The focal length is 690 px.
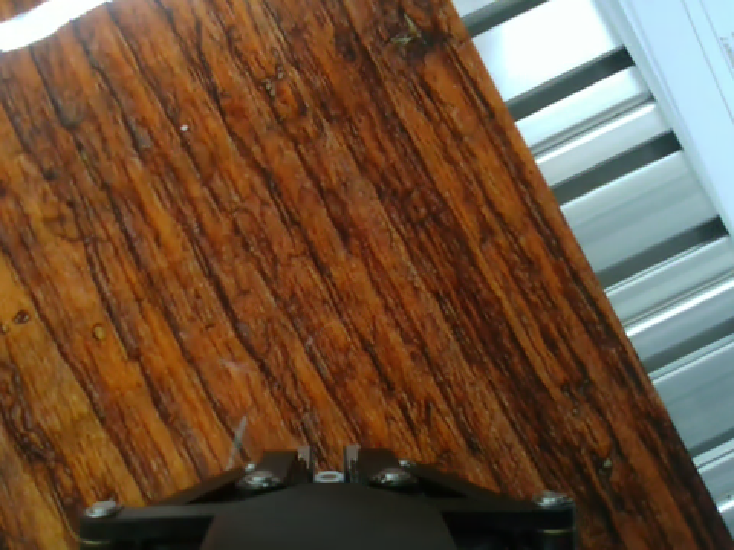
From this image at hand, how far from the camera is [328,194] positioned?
284 mm

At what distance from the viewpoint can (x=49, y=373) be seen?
0.926ft

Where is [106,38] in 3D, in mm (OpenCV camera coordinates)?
(-109, -99, 286)

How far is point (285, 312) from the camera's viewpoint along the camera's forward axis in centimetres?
28.3

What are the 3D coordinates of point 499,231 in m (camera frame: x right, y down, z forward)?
(0.054, -0.018, 0.284)

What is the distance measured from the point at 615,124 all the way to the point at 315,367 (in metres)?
0.157

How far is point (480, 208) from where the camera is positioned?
28.4 cm

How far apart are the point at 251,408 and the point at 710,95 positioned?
0.225m

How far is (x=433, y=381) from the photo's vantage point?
11.12 inches

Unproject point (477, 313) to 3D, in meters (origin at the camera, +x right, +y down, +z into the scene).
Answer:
(0.045, 0.016, 0.283)

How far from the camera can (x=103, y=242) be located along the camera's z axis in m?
0.283

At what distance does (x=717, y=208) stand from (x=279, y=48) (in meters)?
0.190

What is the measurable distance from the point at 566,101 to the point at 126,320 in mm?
202

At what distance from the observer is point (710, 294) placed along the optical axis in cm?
28.4

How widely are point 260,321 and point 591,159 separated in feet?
0.494

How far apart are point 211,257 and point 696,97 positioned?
20.7 cm

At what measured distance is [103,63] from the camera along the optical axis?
0.285 meters

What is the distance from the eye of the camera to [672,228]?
0.285m
